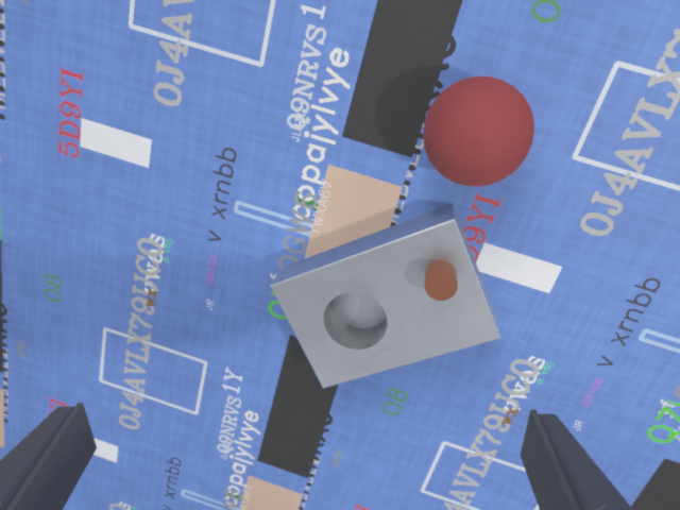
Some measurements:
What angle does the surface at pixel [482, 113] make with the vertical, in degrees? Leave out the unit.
64

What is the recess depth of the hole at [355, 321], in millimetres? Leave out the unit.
16

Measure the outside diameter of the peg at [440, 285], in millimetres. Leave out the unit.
11

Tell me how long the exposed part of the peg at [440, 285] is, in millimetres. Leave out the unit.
9

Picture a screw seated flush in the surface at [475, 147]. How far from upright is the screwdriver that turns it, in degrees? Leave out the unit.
9

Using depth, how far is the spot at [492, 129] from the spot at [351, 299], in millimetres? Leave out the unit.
87

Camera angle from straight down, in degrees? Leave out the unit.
24

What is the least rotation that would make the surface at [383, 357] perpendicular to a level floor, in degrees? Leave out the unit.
90

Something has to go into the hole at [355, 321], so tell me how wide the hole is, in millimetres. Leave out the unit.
23

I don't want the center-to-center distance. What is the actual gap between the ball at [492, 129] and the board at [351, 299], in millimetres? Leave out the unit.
11

